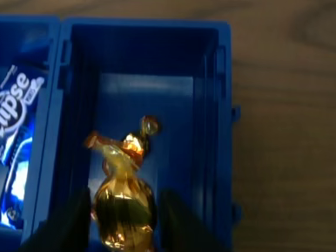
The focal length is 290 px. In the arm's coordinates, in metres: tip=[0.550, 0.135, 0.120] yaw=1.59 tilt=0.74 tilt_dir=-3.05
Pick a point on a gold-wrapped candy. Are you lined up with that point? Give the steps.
Gold-wrapped candy: pixel (122, 189)
Where the gripper would land if lowered vertically: (129, 188)
Offset right in the picture ~ -0.001 m
Offset up in the picture ~ 0.000 m
Picture right, in the arm's axes = (cos(yaw), sin(yaw)) = (cos(1.59), sin(1.59)) = (-0.019, 1.000)
Picture up, in the arm's axes = (-sin(yaw), cos(yaw)) = (-1.000, -0.019)
Move = offset right * picture right + offset up * picture up = -0.001 * (-0.019, 1.000) + 0.000 * (-1.000, -0.019) = (0.000, -0.001) m
Target = tip + move = (0.550, 0.135) + (0.000, -0.001) = (0.550, 0.134) m
Distance to move = sqrt(0.000**2 + (-0.001)**2) = 0.001 m
Lined up (within 0.02 m)? 0.001 < 0.02, so yes
